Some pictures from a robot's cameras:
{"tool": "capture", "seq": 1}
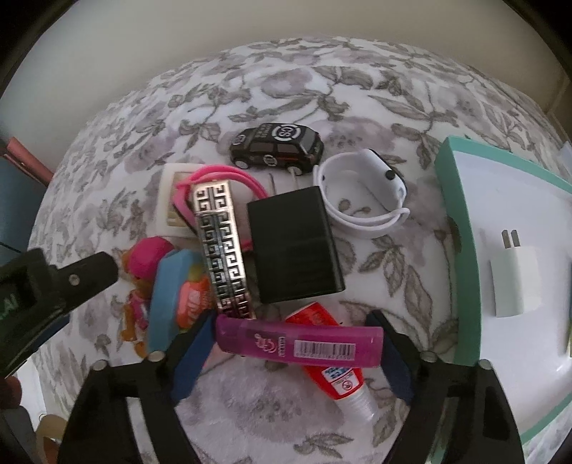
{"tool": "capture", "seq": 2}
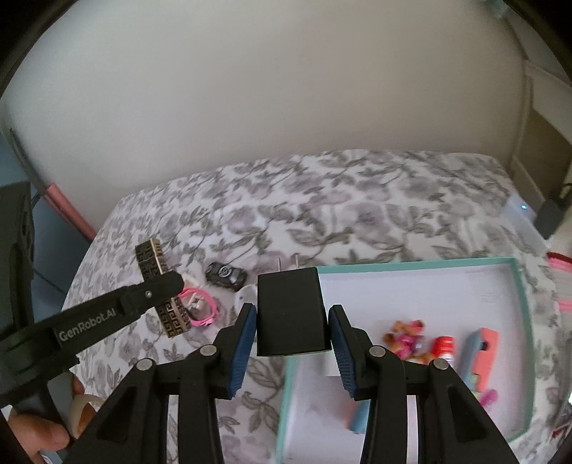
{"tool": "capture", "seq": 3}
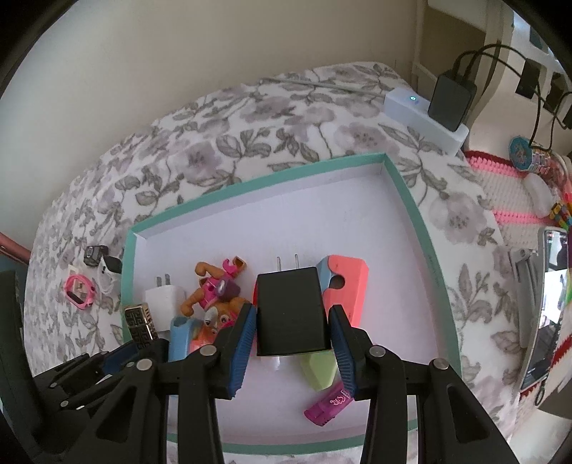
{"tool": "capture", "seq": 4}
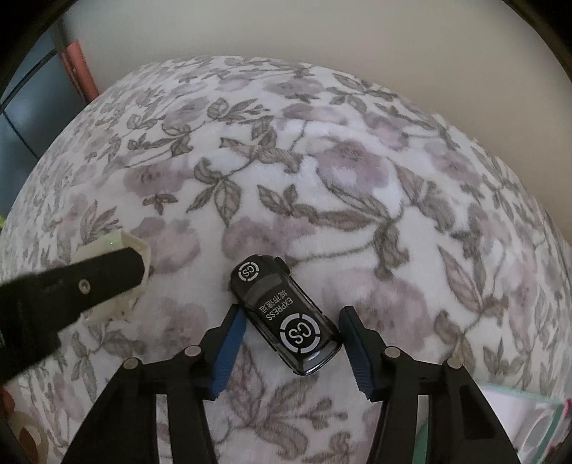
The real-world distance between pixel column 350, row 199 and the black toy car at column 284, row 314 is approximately 10 cm.
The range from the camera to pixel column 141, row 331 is 12 cm.
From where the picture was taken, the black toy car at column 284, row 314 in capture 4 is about 10 cm away.
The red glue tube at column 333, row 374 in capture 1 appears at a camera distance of 9 cm.
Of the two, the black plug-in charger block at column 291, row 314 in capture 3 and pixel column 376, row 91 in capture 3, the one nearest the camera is the black plug-in charger block at column 291, row 314 in capture 3.
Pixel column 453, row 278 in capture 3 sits 16 cm from the camera.
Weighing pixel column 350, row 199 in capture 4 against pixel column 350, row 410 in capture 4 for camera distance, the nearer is pixel column 350, row 410 in capture 4.
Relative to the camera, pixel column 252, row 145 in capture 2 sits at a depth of 50 cm.
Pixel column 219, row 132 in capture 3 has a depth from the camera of 27 cm.
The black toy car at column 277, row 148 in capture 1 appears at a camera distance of 14 cm.
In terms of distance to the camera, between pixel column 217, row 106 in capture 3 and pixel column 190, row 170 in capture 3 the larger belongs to pixel column 217, row 106 in capture 3.
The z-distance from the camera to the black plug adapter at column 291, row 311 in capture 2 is 12 cm.
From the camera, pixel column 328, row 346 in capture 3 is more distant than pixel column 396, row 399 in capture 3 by 6 cm.
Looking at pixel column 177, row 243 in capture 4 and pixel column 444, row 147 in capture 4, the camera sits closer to pixel column 177, row 243 in capture 4.
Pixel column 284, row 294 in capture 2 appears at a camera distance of 12 cm.
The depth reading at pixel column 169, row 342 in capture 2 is 28 cm.
